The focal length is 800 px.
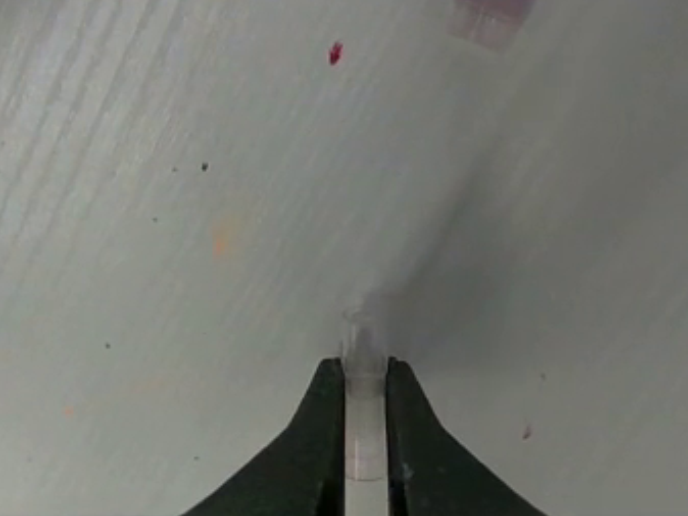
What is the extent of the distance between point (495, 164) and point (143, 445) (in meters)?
0.090

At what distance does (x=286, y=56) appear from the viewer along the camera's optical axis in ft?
0.454

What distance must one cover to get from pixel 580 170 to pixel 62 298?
100 millimetres

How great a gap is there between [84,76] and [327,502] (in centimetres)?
9.0

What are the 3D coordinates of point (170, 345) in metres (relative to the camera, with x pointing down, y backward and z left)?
(0.017, -0.156, 0.034)

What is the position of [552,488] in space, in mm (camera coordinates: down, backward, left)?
(48, -163, -43)

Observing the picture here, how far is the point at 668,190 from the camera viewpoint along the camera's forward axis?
14.2 cm

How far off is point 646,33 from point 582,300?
0.162ft

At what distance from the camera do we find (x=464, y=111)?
0.458 feet

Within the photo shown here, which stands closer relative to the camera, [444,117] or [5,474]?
[444,117]

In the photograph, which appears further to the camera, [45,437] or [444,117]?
[45,437]

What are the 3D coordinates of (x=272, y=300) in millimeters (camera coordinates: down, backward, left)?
(8, -152, 13)

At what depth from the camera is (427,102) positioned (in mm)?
140

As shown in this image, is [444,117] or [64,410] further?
[64,410]

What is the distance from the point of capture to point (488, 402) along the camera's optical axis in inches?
6.20

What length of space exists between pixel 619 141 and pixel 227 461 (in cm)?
9.9

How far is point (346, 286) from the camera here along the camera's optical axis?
151mm

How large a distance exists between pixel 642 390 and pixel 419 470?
79mm

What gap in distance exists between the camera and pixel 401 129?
0.141 m

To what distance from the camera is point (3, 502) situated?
0.169 metres

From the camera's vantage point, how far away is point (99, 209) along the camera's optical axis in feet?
0.486
